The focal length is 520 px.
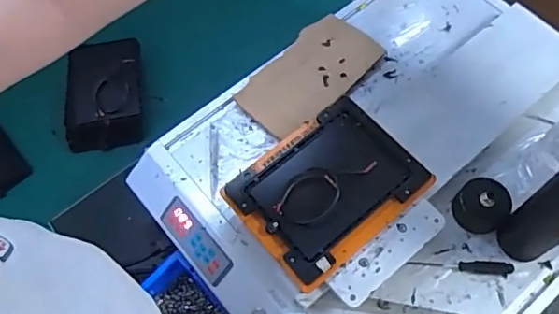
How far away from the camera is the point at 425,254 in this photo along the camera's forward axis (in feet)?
2.022

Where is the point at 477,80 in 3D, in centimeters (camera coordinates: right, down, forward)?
(26.3, -10.1, 69.8)

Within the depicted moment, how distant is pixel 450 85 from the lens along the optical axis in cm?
70.6

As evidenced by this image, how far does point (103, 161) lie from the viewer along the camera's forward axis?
0.916 metres

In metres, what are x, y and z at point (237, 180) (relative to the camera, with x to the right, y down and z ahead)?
(-0.049, 0.028, 0.613)

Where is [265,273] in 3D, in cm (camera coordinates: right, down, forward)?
(-1.6, 13.4, 60.6)

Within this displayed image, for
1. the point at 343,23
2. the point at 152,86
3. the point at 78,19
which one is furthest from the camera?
the point at 152,86

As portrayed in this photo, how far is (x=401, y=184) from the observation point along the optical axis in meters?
0.596

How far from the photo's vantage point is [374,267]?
572 mm

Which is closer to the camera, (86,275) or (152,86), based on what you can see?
(86,275)

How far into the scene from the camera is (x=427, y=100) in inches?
27.63

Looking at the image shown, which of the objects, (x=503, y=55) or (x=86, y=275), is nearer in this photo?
(x=86, y=275)

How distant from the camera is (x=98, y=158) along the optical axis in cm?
91.4

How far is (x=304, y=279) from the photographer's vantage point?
1.835ft

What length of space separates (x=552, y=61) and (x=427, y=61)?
160 mm

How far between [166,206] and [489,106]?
434mm

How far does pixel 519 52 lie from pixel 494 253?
281mm

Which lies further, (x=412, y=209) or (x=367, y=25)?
(x=367, y=25)

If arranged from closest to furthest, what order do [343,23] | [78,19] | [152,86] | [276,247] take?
[78,19] → [276,247] → [343,23] → [152,86]

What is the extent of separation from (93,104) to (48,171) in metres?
0.146

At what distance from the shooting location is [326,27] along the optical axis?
767 mm

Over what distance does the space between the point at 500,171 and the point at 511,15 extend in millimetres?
236

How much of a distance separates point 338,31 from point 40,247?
1.741 feet
